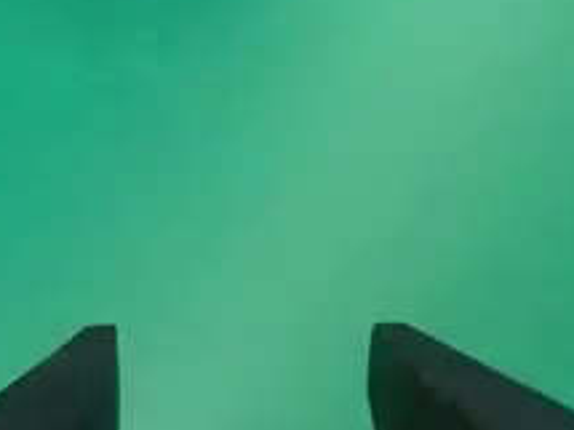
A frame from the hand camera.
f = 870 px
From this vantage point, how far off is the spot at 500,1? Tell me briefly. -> It's about 0.205 m away.
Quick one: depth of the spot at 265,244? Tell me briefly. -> Maybe 0.177 m.
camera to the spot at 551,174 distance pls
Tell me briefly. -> 0.187 m or so.
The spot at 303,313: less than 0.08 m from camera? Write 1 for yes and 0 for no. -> 0
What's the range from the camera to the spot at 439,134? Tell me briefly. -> It's roughly 0.190 m from the lens.
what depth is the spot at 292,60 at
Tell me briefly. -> Around 0.196 m.
